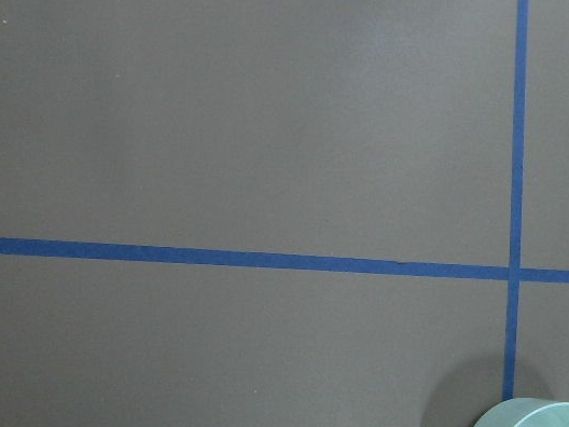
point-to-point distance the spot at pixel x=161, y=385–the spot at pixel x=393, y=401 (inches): 6
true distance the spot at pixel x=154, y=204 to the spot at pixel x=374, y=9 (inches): 8
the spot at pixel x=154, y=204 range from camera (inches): 13
